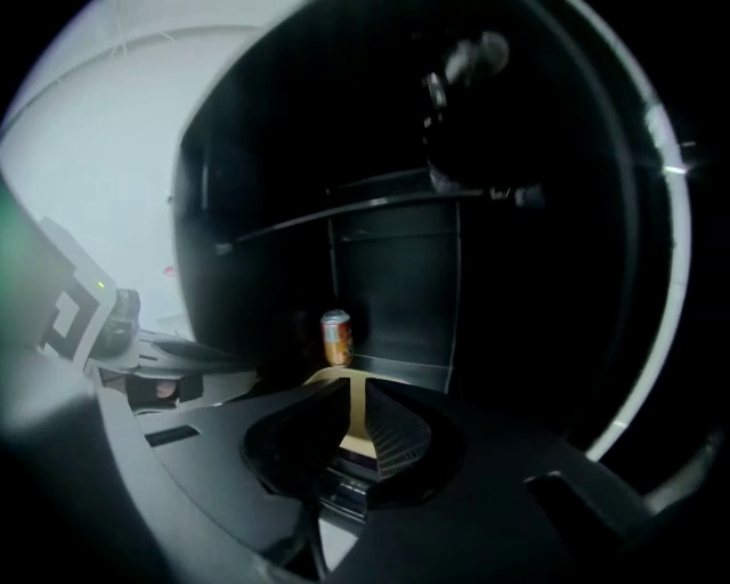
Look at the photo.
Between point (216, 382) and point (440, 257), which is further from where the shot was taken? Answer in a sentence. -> That would be point (440, 257).
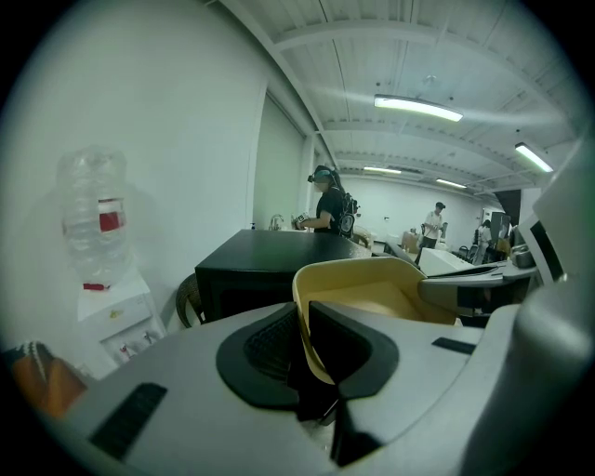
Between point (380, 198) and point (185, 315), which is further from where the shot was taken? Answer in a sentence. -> That would be point (380, 198).
